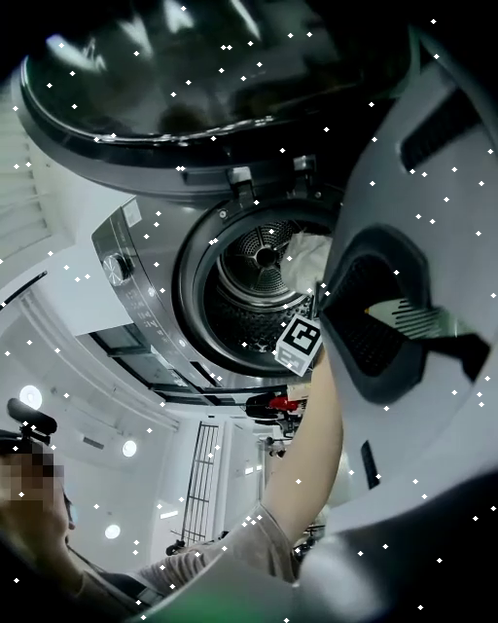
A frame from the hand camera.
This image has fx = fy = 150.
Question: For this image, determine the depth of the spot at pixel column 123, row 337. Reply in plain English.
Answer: The spot at pixel column 123, row 337 lies at roughly 97.1 inches from the camera.

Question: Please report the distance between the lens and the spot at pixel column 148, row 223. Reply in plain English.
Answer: The camera sees the spot at pixel column 148, row 223 at a depth of 7.6 inches.

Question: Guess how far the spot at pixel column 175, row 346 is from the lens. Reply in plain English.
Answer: In camera coordinates, the spot at pixel column 175, row 346 has a depth of 13.8 inches.

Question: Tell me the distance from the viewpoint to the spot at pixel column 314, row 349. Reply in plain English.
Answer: The range from the camera to the spot at pixel column 314, row 349 is 8.5 inches.

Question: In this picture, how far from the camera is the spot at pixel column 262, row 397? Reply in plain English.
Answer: The spot at pixel column 262, row 397 is at a depth of 113.7 inches.

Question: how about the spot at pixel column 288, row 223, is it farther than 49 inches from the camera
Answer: No

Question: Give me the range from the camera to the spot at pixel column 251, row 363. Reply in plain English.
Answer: The spot at pixel column 251, row 363 is at a depth of 16.3 inches.

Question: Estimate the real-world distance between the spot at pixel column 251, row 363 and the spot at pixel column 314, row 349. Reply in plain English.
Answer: The actual distance between the spot at pixel column 251, row 363 and the spot at pixel column 314, row 349 is close to 9.3 inches.

